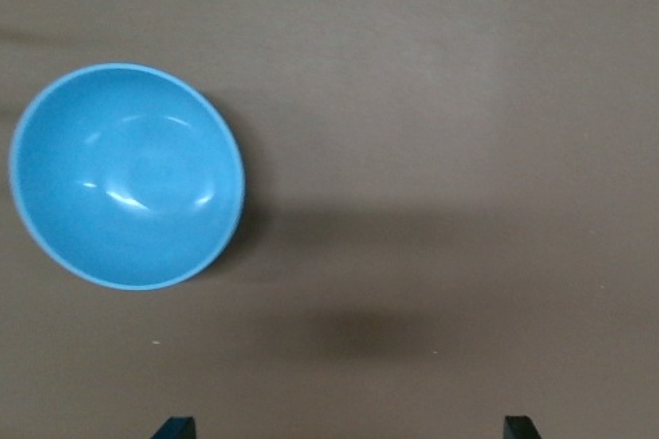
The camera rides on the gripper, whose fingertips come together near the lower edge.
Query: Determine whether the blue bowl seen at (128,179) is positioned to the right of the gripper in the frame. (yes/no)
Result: no
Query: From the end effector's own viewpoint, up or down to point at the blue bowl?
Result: up
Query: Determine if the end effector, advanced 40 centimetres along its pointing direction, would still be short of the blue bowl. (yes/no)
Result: no
